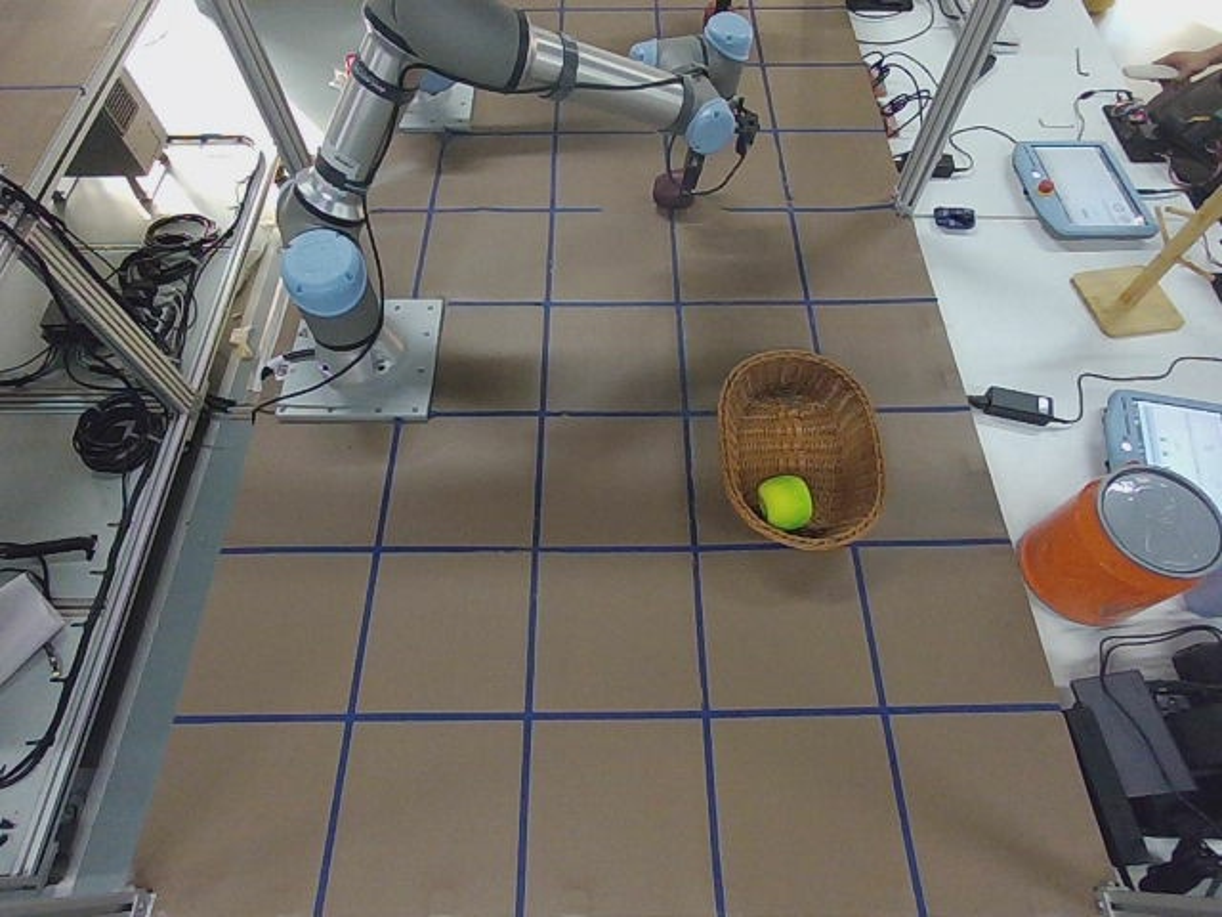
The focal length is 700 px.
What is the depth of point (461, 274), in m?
1.336
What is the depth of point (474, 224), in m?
1.396
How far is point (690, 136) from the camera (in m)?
1.030
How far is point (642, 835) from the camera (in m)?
0.873
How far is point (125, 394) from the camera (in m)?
1.915
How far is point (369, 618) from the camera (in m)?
1.014
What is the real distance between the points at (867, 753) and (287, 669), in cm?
79.0
